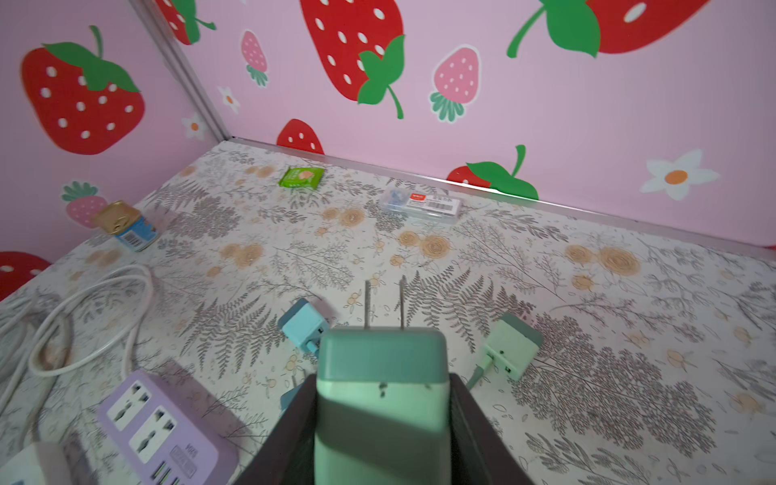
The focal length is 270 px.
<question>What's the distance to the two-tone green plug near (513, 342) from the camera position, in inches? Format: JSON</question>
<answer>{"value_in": 10.2}</answer>
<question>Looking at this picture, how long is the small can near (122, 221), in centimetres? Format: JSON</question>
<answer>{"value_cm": 10.5}</answer>
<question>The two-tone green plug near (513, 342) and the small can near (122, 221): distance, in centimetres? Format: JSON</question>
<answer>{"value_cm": 61.8}</answer>
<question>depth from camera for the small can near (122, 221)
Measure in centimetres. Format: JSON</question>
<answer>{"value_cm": 46.5}</answer>
